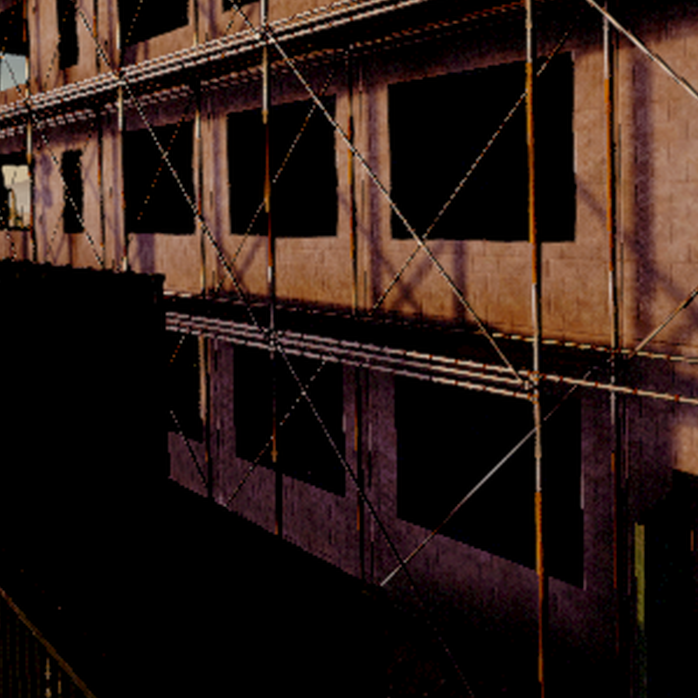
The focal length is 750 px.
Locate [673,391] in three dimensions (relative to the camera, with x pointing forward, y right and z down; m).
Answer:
(7.99, 3.40, 0.39)

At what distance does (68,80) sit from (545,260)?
13.6 meters

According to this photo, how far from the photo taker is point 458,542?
1054 cm

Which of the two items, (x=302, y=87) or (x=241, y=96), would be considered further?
(x=241, y=96)

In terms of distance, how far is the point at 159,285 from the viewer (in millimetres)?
9568

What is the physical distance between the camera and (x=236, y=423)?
14.1m

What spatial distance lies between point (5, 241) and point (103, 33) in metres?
8.06

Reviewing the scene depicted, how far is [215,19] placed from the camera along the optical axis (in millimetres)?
12762

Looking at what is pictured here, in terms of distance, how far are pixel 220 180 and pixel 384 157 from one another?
13.6ft

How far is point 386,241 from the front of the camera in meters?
10.6

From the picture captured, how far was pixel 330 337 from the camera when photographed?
9.64 metres

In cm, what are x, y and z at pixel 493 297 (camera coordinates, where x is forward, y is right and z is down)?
(943, 183, -69)

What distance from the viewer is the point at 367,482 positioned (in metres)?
11.7

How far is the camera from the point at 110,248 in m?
16.7

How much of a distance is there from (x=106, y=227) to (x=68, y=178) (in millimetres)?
2588

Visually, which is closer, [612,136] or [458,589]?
[612,136]

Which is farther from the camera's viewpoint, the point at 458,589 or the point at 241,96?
the point at 241,96

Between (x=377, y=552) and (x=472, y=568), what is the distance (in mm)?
1796

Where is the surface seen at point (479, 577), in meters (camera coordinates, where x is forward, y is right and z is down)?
(10.37, 1.70, 2.87)

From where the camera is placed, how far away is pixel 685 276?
7.65 meters

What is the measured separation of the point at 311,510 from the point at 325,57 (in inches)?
285

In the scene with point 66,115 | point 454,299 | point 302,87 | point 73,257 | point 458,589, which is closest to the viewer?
point 454,299

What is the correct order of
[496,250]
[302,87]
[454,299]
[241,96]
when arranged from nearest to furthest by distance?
[496,250]
[454,299]
[302,87]
[241,96]
